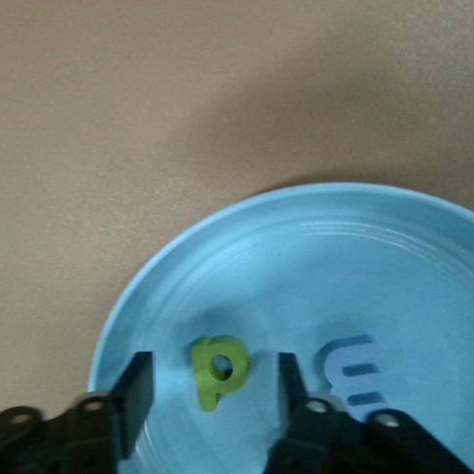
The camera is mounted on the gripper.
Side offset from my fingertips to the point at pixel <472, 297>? Right: 105 millimeters
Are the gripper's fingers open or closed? Open
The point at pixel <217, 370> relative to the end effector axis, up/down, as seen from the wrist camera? Up: 4 millimeters
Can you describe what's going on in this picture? A light blue plate sits on a plain tan surface, holding a green letter and a blue letter-like piece. Two black gripper fingers reach in from the bottom edge, on either side of the green letter. A soft shadow falls across the surface above the plate.
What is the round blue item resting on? A plain beige-brown surface
